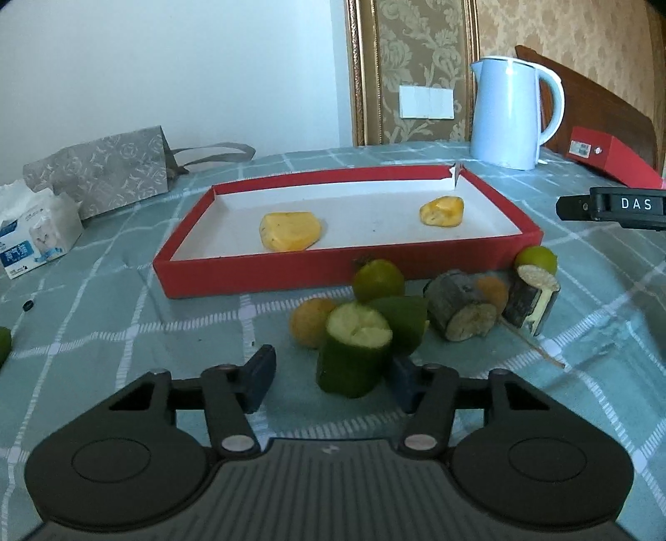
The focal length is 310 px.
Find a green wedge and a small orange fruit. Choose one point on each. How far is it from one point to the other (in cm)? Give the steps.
Green wedge: pixel (406, 321), depth: about 16.0 cm
Small orange fruit: pixel (310, 323), depth: about 17.1 cm
Gap in the image plane: about 5.1 cm
Depth gap = 17.1 - 16.0 = 1.1 cm
Total distance = sqrt(gap in the image plane^2 + depth gap^2) = sqrt(5.1^2 + 1.1^2) = 5.2 cm
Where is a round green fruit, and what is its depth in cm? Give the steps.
Pixel: (377, 281)
Edge pixels: (352, 285), (402, 274)
Size in pixels = sqrt((402 - 352)^2 + (285 - 274)^2) = 51 px
True size: about 3.3 cm
Distance from the camera = focal length * true size / size in pixels = 310 * 3.3 / 51 = 20.1 cm
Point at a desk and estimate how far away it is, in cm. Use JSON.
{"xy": [104, 316], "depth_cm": 21.0}
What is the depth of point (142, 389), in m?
0.080
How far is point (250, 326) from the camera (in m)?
0.201
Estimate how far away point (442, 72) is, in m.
0.680
